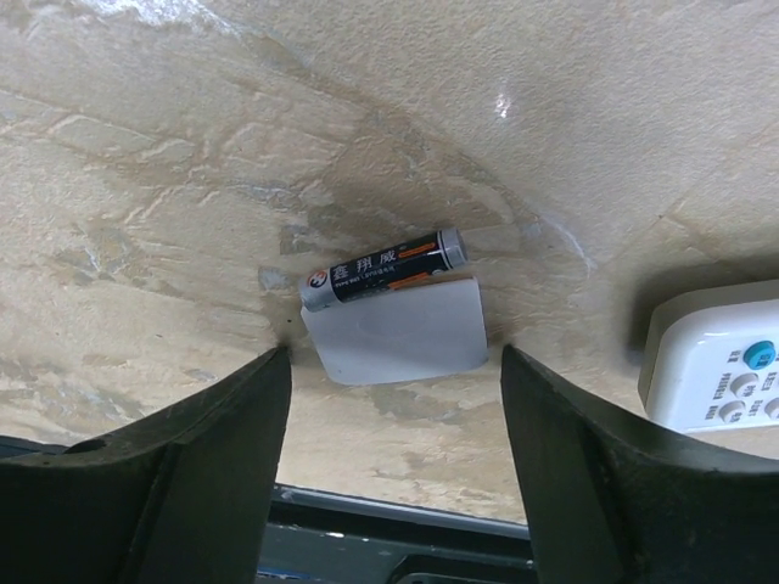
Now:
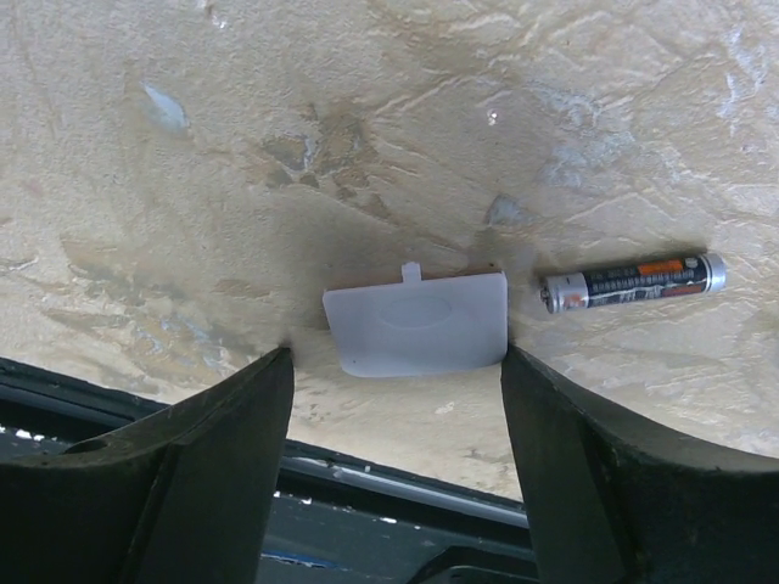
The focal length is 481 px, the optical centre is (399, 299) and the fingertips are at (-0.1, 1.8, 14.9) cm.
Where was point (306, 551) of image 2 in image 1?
[275, 565]
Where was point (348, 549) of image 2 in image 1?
[313, 561]
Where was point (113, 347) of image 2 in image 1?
[33, 413]
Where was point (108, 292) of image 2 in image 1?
[7, 373]
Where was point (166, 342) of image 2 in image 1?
[70, 405]
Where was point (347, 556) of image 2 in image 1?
[315, 568]
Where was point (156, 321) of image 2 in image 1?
[54, 390]
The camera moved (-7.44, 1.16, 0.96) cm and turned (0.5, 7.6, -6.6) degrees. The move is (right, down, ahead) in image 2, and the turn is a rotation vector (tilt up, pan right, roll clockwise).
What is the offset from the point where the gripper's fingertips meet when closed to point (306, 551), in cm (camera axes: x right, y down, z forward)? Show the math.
Match in image 1: (275, 565)
Lens distortion: small
Corrected for the turn = (275, 565) rotated by (-0.5, -7.6, 6.6) degrees = (171, 563)
Disparity in x = 171 − 306 = -135 px
Pixels from centre = 171 − 399 = -228 px
Depth = (focal length × move right − pixels from centre × move ahead) ÷ disparity = (481 × (-7.44) − (-228) × 0.96) ÷ (-135) = (-3578.64 − (-218.88)) ÷ (-135) = -3359.76 ÷ (-135) = 24.9 cm
Right of the camera ≈ -4.9 cm
Down from the camera ≈ 13.2 cm
Offset = (right, down, depth) − fingertips = (-4.9, 13.2, 24.9) − (-0.1, 1.8, 14.9) = (-4.8, 11.4, 10.0) cm
Would the fingertips close on that exact spot? no
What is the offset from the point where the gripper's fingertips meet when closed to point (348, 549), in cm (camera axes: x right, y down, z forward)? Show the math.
Match in image 1: (313, 561)
Lens distortion: small
Corrected for the turn = (313, 561) rotated by (-0.5, -7.6, 6.6) degrees = (213, 561)
Disparity in x = 213 − 348 = -135 px
Pixels from centre = 213 − 399 = -186 px
Depth = (focal length × move right − pixels from centre × move ahead) ÷ disparity = (481 × (-7.44) − (-186) × 0.96) ÷ (-135) = (-3578.64 − (-178.56)) ÷ (-135) = -3400.08 ÷ (-135) = 25.2 cm
Right of the camera = (x − centre x) × depth ÷ focal length = (348 − 399) × 25.2 ÷ 481 = -2.7 cm
Down from the camera = (y − centre y) × depth ÷ focal length = (549 − 299) × 25.2 ÷ 481 = 13.1 cm
Offset = (right, down, depth) − fingertips = (-2.7, 13.1, 25.2) − (-0.1, 1.8, 14.9) = (-2.6, 11.3, 10.3) cm
Would the fingertips close on that exact spot? no
